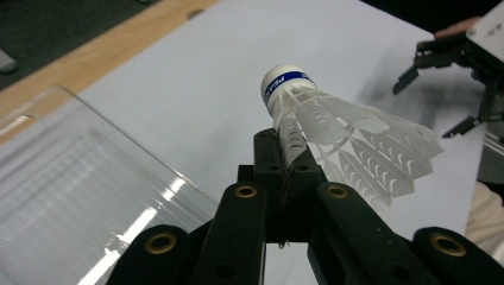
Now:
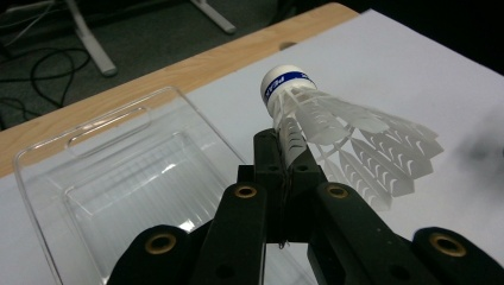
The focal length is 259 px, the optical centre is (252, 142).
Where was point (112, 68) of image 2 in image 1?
[9, 62]
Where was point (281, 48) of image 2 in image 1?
[188, 17]
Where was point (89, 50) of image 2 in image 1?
out of view
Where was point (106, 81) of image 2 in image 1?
[6, 79]
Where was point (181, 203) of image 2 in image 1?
[104, 206]
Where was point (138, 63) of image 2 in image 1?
[43, 51]
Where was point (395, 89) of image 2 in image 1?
[306, 45]
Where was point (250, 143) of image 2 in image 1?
[168, 127]
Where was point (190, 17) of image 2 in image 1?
out of view
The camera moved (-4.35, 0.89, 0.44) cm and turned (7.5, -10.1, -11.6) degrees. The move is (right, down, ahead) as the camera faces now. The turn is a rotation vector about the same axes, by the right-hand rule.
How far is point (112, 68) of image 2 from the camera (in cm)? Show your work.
Same point in image 1: (9, 62)
Lens distortion: small
Corrected for the turn = (9, 62) rotated by (-7.5, 10.1, 11.6) degrees = (104, 70)
Shift in x = 104 − 112 = -8 px, too small to triangulate
Estimated depth ≈ 131.7 cm
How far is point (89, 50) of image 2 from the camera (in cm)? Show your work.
Same point in image 1: out of view, so can't triangulate
Estimated depth ≈ 137.1 cm
